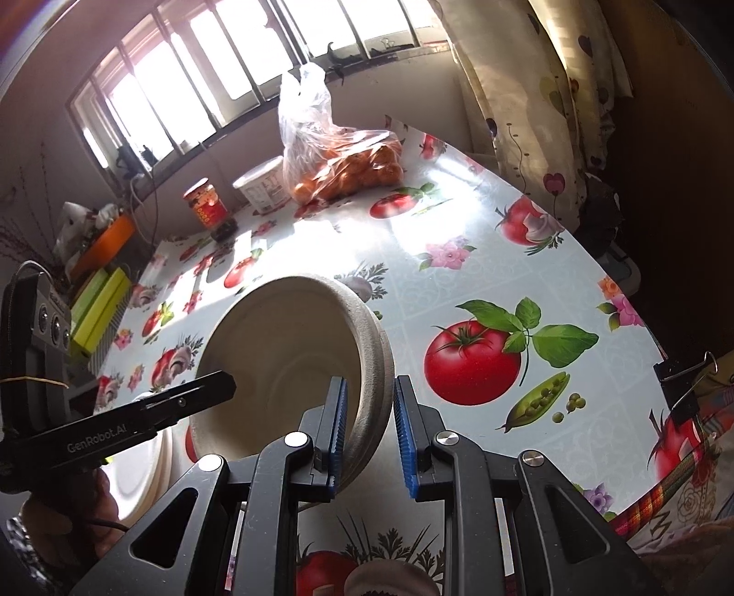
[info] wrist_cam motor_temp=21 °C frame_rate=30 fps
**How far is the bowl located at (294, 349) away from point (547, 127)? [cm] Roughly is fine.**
50 cm

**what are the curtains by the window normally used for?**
they're used to block light and give some privacy.

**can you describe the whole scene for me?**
a gripper with blue pads is reaching toward a beige bowl on a table with a shiny cloth printed with vegetables and flowers. further back there's a plastic bag of orange fruit, a white tub and a red jar, with bright light coming through a barred window. another black gripper device is being held by a hand on the left.

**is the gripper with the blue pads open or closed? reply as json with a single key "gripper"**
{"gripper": "open"}

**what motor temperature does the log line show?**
the log line shows a motor temperature of 21 °c.

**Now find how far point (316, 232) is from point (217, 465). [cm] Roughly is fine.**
36 cm

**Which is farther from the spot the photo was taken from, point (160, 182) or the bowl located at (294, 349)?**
Point (160, 182)

